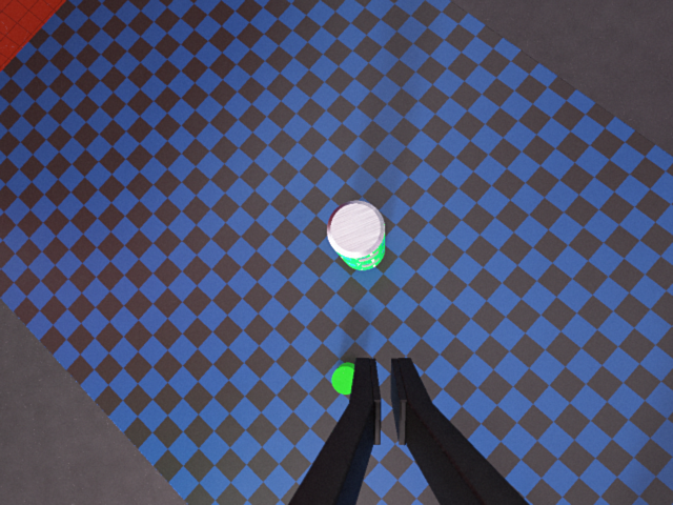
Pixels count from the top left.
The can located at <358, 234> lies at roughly 38.7 centimeters from the camera.
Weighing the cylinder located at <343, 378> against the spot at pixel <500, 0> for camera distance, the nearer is the cylinder located at <343, 378>.
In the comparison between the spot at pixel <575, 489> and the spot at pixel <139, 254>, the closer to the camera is the spot at pixel <575, 489>.
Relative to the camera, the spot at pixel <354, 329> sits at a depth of 50.8 centimeters.
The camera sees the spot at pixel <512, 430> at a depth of 47.5 centimeters.
